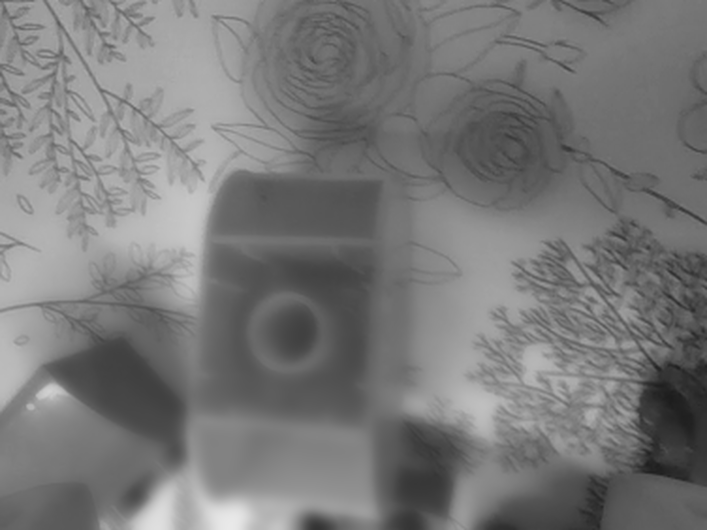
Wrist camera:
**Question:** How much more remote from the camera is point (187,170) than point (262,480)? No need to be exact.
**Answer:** About 3 cm.

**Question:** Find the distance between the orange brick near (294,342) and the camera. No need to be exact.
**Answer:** About 13 cm.

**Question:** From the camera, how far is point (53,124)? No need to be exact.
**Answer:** About 18 cm.

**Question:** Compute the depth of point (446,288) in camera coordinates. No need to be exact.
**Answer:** About 16 cm.

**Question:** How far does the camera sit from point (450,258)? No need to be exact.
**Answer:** About 16 cm.

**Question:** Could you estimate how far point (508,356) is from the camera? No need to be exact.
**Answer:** About 16 cm.

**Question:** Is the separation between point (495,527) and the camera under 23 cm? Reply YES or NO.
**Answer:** YES.

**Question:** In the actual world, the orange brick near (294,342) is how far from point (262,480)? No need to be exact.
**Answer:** About 3 cm.

